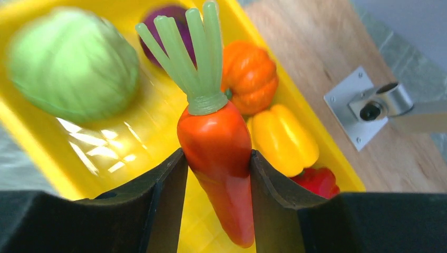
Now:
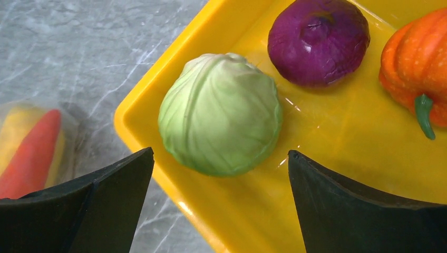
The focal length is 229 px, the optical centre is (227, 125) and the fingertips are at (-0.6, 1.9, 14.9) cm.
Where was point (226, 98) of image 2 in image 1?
[93, 47]
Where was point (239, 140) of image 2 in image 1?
[96, 84]
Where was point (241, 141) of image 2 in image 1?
[98, 85]
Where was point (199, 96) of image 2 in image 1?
[67, 39]
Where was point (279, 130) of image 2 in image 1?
[133, 90]
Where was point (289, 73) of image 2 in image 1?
[150, 54]
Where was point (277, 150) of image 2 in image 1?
[130, 108]
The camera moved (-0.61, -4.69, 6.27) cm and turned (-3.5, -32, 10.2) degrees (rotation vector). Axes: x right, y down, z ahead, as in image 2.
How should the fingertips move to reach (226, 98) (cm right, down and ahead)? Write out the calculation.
Same point in image 1: (93, 47)
Lens distortion: small
Corrected for the turn = (93, 47) rotated by (3.5, 32, -10.2) degrees = (221, 55)
Shift in y = 55 − 98 = -43 px
Pixels from centre = 55 − 125 = -70 px
Depth = (focal length × move down − pixels from centre × move ahead) / shift = (229 × (-4.69) − (-70) × 6.27) / (-43) = (-1074.01 − (-438.9)) / (-43) = -635.11 / (-43) = 14.8 cm
Right of the camera = (x − centre x) × depth / focal length = (226 − 227) × 14.8 / 229 = -0.1 cm
Down from the camera = (y − centre y) × depth / focal length = (98 − 125) × 14.8 / 229 = -1.7 cm
Offset = (right, down, depth) − fingertips = (-0.1, -1.7, 14.8) − (-0.6, 1.9, 14.9) = (0.5, -3.6, -0.1) cm
Would the fingertips close on that exact spot? no
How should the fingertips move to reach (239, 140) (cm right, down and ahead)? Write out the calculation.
Same point in image 1: (96, 84)
Lens distortion: small
Corrected for the turn = (96, 84) rotated by (3.5, 32, -10.2) degrees = (229, 86)
Shift in y = 86 − 140 = -54 px
Pixels from centre = 86 − 125 = -39 px
Depth = (focal length × move down − pixels from centre × move ahead) / shift = (229 × (-4.69) − (-39) × 6.27) / (-54) = (-1074.01 − (-244.53)) / (-54) = -829.48 / (-54) = 15.4 cm
Right of the camera = (x − centre x) × depth / focal length = (239 − 227) × 15.4 / 229 = 0.8 cm
Down from the camera = (y − centre y) × depth / focal length = (140 − 125) × 15.4 / 229 = 1.0 cm
Offset = (right, down, depth) − fingertips = (0.8, 1.0, 15.4) − (-0.6, 1.9, 14.9) = (1.4, -0.9, 0.5) cm
Would the fingertips close on that exact spot? maybe
